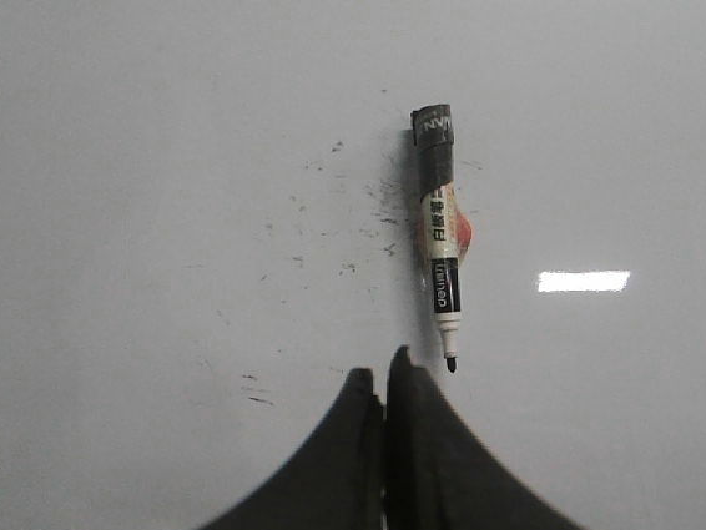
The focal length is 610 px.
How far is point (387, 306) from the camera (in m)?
0.33
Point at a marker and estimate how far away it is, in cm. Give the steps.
Location: (433, 134)
Edges: (425, 240), (456, 237)
Span in pixels = sqrt((456 - 425)**2 + (240 - 237)**2) = 31 px
Real span ~ 1.6 cm
Depth = focal length * real span / span in pixels = 610 * 1.6 / 31 = 31.5 cm
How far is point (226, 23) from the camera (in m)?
0.34
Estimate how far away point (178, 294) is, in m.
0.33
